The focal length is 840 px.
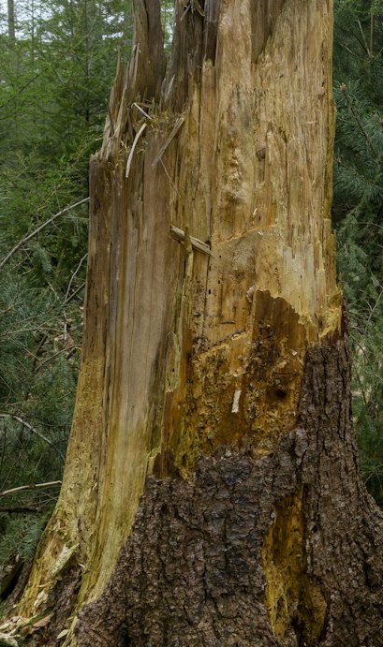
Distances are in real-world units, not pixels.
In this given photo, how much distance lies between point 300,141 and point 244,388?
0.86 meters

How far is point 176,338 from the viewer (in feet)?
9.00

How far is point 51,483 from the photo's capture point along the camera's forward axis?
3.92m

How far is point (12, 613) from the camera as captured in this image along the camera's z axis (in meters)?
3.14

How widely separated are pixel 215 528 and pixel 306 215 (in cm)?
108

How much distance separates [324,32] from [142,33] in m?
0.64

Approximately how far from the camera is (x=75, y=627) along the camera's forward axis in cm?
282

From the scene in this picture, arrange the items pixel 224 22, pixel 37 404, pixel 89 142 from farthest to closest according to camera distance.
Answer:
1. pixel 89 142
2. pixel 37 404
3. pixel 224 22

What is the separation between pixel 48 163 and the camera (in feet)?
25.1

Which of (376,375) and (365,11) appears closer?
(376,375)

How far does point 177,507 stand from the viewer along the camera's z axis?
2719 millimetres

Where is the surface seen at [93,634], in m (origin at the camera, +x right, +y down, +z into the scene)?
(-0.31, 1.00, 2.76)

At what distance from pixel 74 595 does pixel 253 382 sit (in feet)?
3.26

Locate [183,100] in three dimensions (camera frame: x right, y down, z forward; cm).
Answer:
(-3, -75, 279)

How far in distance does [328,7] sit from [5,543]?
2448 mm

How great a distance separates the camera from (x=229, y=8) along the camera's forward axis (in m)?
2.71

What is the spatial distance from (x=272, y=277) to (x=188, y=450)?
625mm

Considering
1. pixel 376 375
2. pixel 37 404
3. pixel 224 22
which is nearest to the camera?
pixel 224 22

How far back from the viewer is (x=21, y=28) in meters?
8.38

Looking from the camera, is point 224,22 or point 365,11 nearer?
point 224,22

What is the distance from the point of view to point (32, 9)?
827cm

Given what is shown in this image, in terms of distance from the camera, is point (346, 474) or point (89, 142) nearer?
point (346, 474)

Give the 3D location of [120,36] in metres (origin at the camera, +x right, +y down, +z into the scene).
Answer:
(-0.65, -2.66, 7.70)
